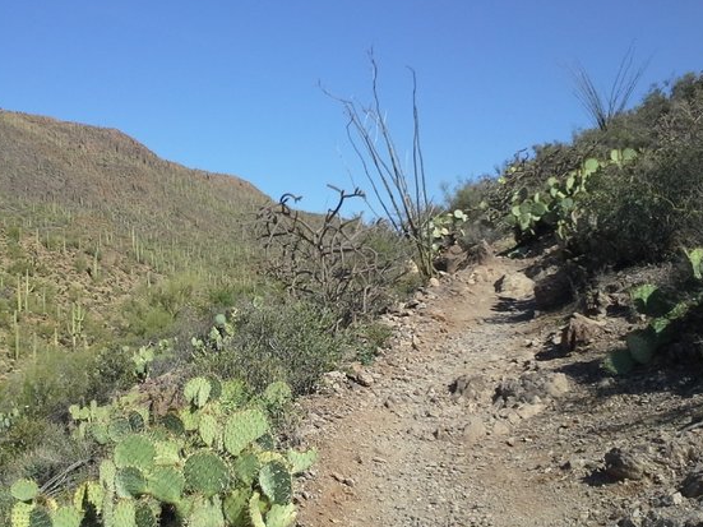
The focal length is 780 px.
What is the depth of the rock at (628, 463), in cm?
439.1
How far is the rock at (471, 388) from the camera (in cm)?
669.9
